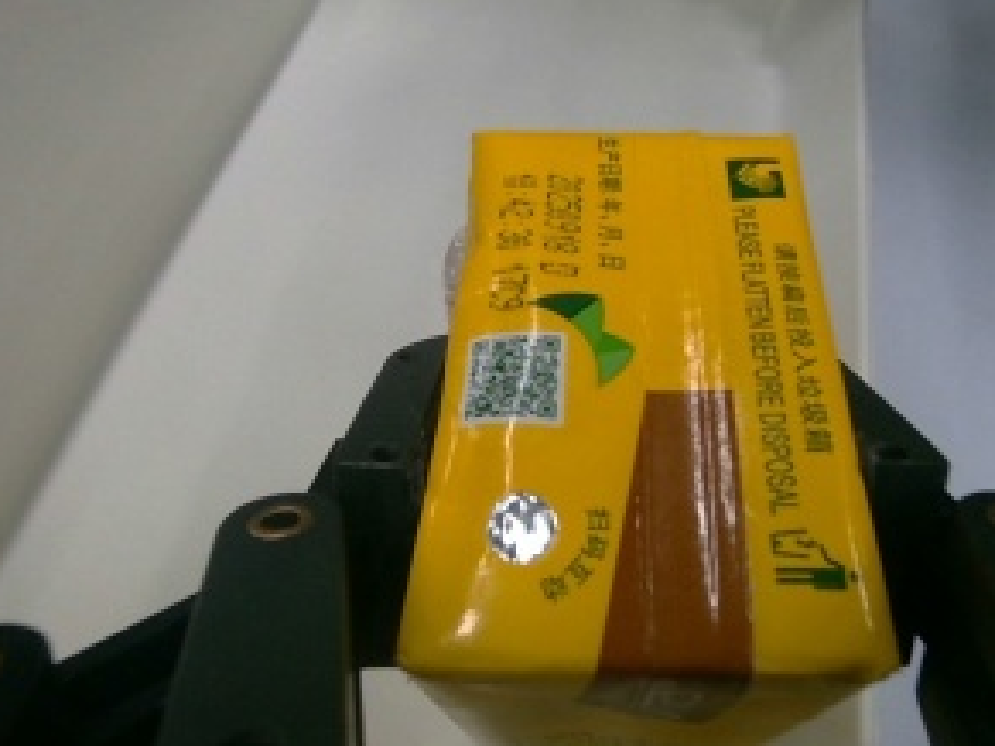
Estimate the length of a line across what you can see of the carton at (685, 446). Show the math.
Physical span ≈ 3.5 cm
Endpoints: (439, 446), (853, 446)
Span in the image = 853 − 439 = 414 px
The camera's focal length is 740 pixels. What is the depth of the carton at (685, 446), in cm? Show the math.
Distance from the camera = focal length × physical span / span in the image = 740 × 3.5 / 414 = 6.3 cm
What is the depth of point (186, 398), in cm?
19.3
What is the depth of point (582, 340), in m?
0.07
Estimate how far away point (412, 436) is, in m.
0.07
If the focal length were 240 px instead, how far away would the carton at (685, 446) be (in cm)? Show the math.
Distance from the camera = focal length × physical span / span in the image = 240 × 3.5 / 414 = 2.0 cm
